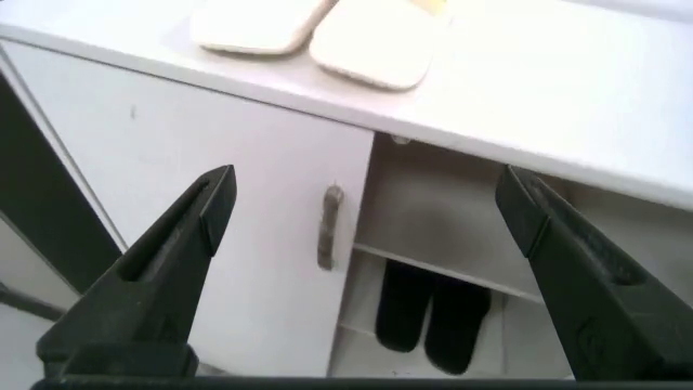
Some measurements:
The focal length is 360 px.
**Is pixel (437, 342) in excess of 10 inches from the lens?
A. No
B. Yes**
B

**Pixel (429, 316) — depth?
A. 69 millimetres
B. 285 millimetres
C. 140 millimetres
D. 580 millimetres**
D

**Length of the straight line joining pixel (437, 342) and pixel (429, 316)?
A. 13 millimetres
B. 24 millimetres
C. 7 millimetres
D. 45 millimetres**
D

